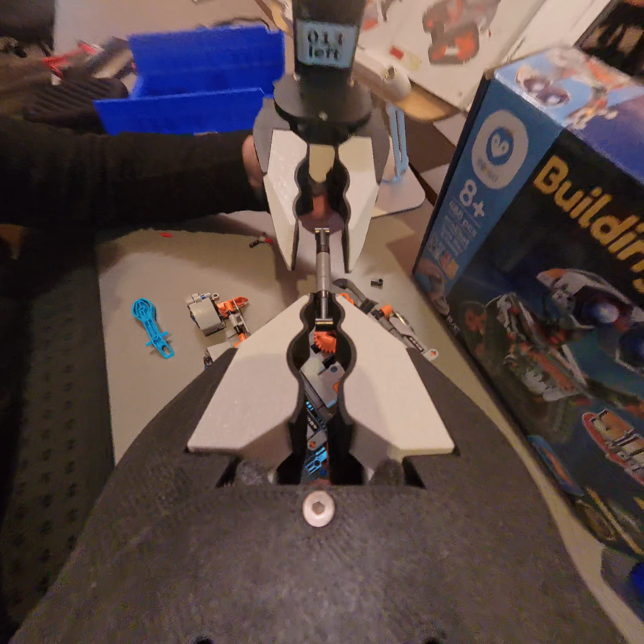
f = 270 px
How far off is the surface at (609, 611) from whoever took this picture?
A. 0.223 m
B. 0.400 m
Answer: A
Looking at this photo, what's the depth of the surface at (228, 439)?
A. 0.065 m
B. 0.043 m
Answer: A
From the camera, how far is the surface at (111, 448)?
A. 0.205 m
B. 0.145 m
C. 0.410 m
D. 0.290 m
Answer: D
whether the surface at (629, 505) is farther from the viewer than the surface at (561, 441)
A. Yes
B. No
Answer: B
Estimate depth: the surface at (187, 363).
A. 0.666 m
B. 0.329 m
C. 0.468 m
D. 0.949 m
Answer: B
